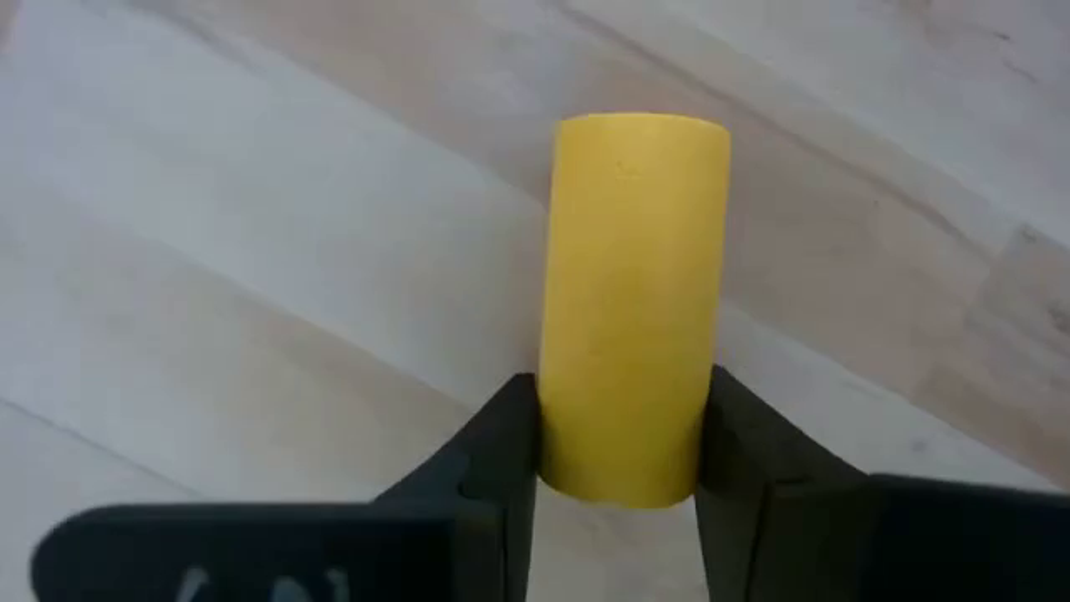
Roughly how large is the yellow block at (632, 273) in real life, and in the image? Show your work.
Real size ≈ 5.7 cm
Opposite edges: (617, 501), (644, 114)
Size in the image = √((644 − 617)² + (501 − 114)²) = 388 px
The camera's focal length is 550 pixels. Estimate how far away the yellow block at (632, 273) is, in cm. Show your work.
Distance = focal length × real size / size in the image = 550 × 5.7 / 388 = 8.1 cm
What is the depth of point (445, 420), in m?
0.110
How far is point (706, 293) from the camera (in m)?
0.083
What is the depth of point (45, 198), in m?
0.103
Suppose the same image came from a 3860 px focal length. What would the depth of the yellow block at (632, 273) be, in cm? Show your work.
Distance = focal length × real size / size in the image = 3860 × 5.7 / 388 = 56.7 cm
